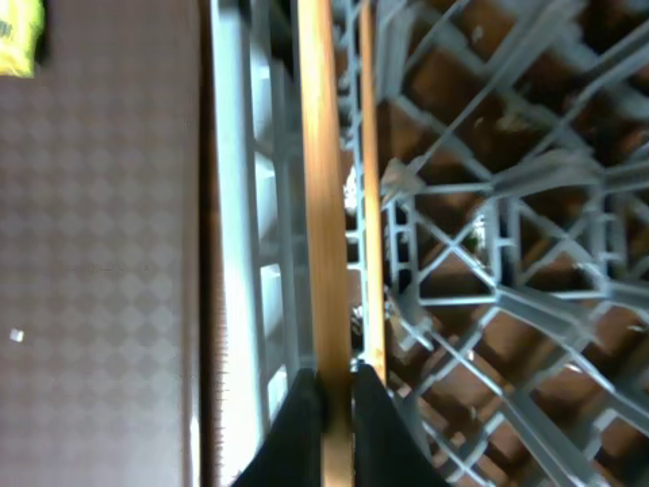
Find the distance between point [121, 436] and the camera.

roughly 245 mm

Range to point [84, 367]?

roughly 247 mm

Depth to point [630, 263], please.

roughly 206 mm

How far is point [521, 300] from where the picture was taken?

roughly 198 mm

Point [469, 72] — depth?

roughly 217 mm

